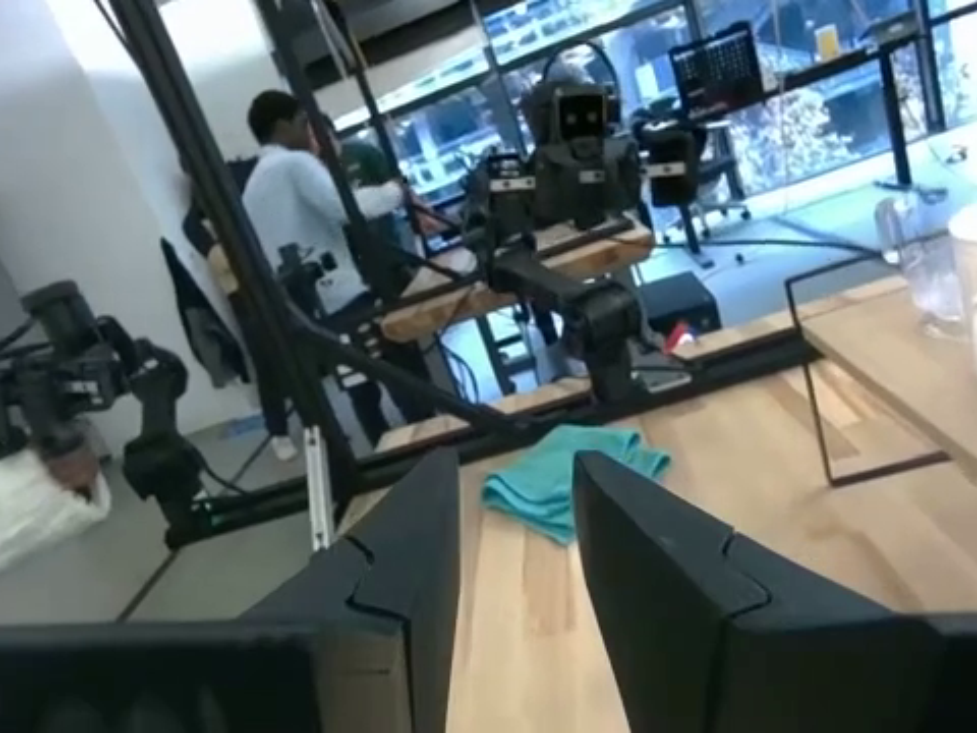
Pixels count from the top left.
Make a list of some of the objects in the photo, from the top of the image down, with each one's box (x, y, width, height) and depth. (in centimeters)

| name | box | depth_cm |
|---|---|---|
| black computer monitor | [668, 20, 97, 102] | 398.7 |
| yellow cup | [814, 24, 29, 37] | 401.4 |
| clear plastic cup | [875, 198, 92, 140] | 40.6 |
| black jacket | [161, 240, 89, 147] | 424.5 |
| teal cloth | [482, 426, 188, 120] | 68.0 |

